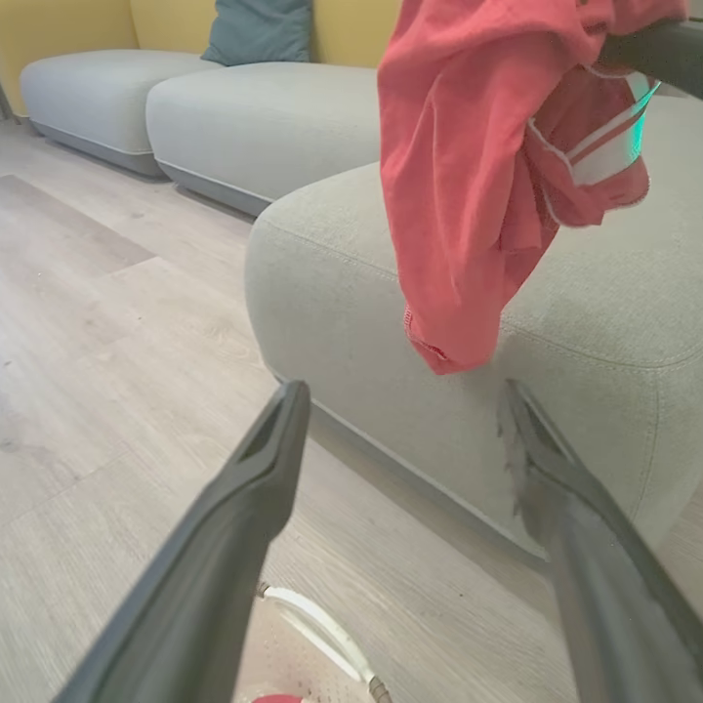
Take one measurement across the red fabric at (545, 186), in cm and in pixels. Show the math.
Physical size: about 12.9 cm
Edges: (384, 186), (647, 186)
Size in the image = 647 - 384 = 263 px
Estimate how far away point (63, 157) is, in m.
1.98
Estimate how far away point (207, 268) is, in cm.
118.4
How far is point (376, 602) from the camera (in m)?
0.54
